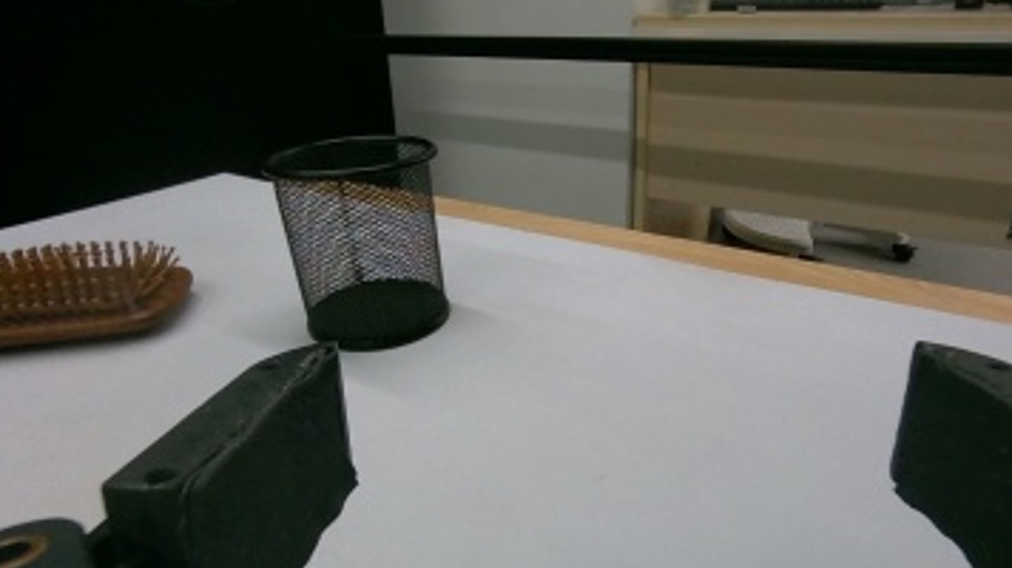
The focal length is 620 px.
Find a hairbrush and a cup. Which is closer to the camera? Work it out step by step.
Hairbrush: at (61, 293), depth ≈ 35.2 cm
Cup: at (351, 180), depth ≈ 29.5 cm
Depths: 29.5 < 35.2
Closer: cup
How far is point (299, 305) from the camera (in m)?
0.386
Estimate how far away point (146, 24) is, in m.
1.289
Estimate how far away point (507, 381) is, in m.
0.305
